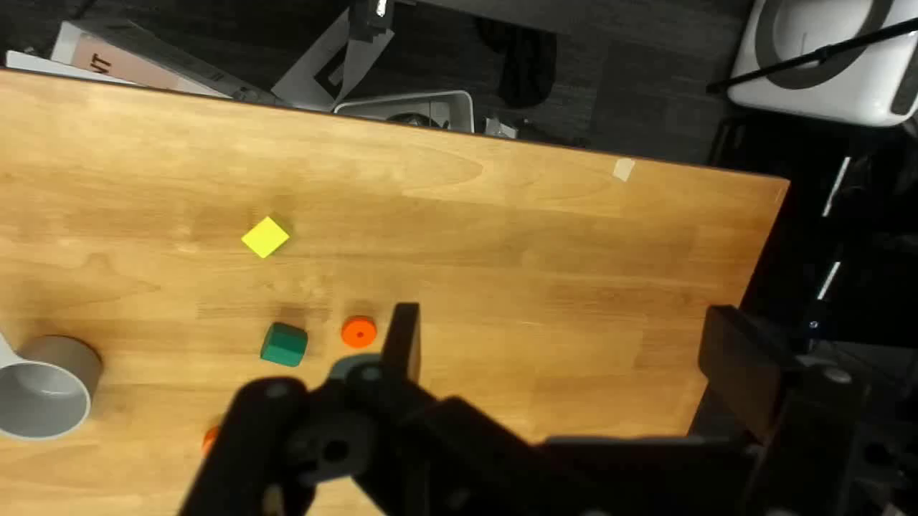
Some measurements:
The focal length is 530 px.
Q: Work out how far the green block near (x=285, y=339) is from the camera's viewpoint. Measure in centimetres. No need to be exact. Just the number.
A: 54
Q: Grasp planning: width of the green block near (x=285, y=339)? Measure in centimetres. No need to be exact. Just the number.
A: 4
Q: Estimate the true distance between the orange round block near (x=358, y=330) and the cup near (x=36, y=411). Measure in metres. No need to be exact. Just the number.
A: 0.31
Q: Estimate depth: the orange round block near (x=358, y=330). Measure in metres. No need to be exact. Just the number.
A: 0.58
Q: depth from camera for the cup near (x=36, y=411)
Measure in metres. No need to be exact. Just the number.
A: 0.51
